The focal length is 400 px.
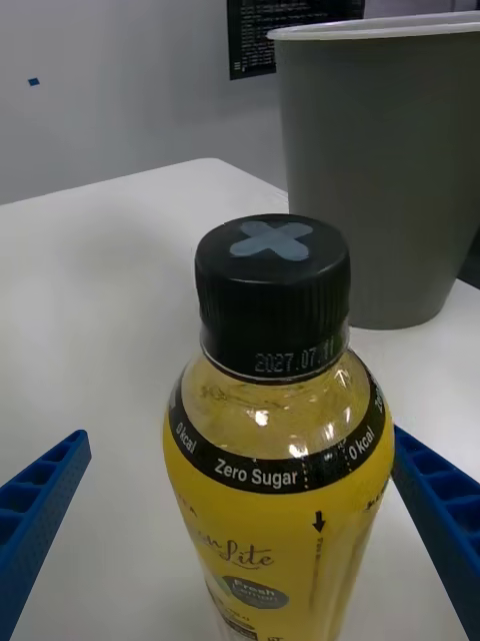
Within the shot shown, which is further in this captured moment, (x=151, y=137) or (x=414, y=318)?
(x=151, y=137)

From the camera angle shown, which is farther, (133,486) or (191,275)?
(191,275)

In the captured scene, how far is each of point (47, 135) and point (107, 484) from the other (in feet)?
4.819

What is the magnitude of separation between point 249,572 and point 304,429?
0.142 feet

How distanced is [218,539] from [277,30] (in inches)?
13.66

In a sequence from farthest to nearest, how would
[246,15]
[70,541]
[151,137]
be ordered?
[151,137]
[246,15]
[70,541]

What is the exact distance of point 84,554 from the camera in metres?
0.226

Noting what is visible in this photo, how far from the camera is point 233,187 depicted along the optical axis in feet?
2.261

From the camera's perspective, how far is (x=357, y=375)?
0.309 feet

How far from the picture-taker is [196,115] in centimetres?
160.0

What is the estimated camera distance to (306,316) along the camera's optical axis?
7.1cm

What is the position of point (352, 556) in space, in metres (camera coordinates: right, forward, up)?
(0.032, 0.108, -0.065)

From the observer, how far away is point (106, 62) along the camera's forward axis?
1.347 metres

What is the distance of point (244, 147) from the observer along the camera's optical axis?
5.879ft

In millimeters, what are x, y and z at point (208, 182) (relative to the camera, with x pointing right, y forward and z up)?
(-50, 715, 256)

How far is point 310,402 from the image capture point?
0.086 m

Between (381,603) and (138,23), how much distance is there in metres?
1.688

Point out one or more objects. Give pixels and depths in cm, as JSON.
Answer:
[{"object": "plastic bottle", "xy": [278, 482], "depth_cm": 8.2}]
